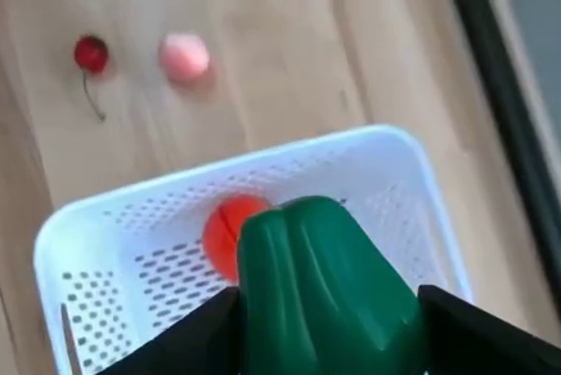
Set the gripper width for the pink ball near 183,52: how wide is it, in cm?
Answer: 3.1cm
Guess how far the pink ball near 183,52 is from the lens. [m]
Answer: 0.267m
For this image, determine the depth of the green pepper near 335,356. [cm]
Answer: 8.7cm
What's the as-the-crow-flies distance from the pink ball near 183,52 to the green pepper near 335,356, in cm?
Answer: 24.3cm
